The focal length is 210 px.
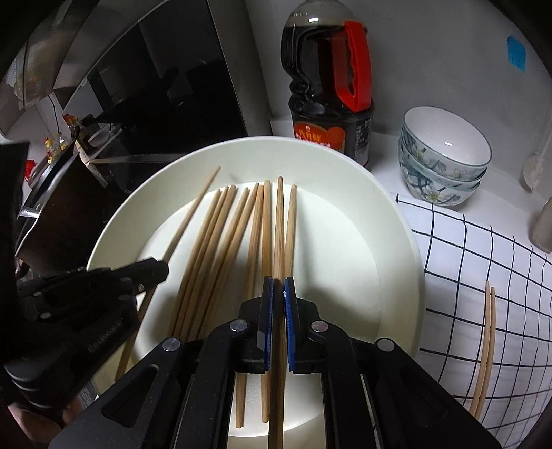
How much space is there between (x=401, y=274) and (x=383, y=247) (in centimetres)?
3.2

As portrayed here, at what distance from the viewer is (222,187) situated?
0.25 meters

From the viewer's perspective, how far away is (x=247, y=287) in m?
0.17

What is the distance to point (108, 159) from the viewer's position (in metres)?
0.55

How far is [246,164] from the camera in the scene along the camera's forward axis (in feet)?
0.75

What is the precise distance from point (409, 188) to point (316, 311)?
8.45 inches

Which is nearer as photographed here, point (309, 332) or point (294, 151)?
point (309, 332)

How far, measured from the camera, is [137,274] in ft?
0.40

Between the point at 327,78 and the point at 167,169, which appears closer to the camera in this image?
the point at 327,78

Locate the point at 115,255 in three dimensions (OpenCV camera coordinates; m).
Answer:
(-0.182, 0.022, 0.187)

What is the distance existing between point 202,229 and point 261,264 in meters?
0.08

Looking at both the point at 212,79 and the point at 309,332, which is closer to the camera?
the point at 309,332

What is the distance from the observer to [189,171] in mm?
225

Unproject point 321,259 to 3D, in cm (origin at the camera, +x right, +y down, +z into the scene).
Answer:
(3.8, 2.1, 18.1)

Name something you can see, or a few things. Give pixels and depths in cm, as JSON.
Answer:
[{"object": "red handle", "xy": [360, 69], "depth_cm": 13.5}]

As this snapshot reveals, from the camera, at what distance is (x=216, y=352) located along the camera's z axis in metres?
0.06

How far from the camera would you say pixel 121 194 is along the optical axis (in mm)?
308

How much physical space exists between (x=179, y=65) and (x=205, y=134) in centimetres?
12.8
